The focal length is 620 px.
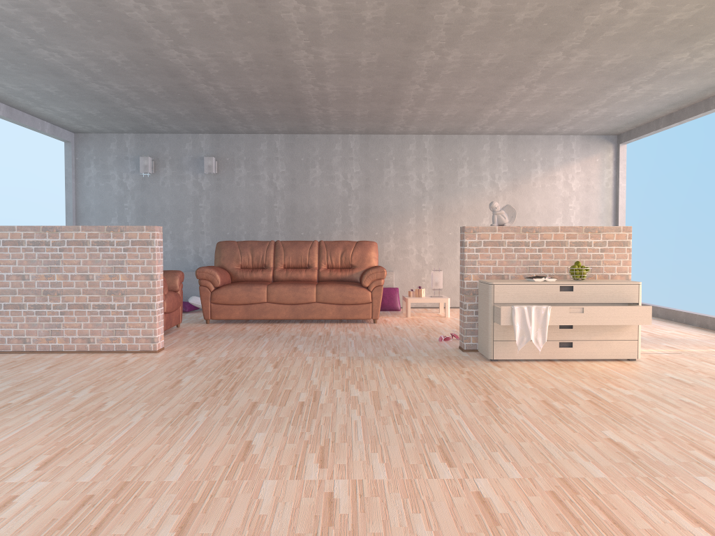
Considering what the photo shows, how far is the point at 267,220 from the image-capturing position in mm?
8766

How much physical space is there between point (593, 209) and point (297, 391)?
650 cm

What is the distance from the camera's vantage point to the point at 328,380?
409 centimetres

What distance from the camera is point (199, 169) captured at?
343 inches

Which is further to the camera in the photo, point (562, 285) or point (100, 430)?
point (562, 285)

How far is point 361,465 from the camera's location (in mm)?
2511

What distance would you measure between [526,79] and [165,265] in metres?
5.49

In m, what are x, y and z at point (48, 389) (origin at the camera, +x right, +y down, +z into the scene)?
(-1.92, 0.75, 3.85)

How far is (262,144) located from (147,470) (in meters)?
6.79

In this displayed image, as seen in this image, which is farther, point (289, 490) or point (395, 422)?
point (395, 422)

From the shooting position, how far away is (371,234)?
28.9ft

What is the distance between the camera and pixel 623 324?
4.55 metres

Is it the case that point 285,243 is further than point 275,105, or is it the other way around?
point 285,243

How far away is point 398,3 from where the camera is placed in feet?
13.3

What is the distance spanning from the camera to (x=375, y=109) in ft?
23.4

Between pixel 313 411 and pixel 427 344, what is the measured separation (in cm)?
244

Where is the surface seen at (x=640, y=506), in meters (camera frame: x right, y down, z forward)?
(0.97, 0.81, 2.11)

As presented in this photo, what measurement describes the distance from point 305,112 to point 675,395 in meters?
5.13

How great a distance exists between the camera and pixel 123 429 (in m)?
3.00

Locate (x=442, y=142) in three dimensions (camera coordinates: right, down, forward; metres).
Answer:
(1.20, -1.78, 8.78)

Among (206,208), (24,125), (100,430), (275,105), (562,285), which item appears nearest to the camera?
(100,430)

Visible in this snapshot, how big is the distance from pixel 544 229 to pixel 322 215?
4167 millimetres

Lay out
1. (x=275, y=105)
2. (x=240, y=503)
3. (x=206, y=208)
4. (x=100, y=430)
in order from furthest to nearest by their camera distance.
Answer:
(x=206, y=208), (x=275, y=105), (x=100, y=430), (x=240, y=503)
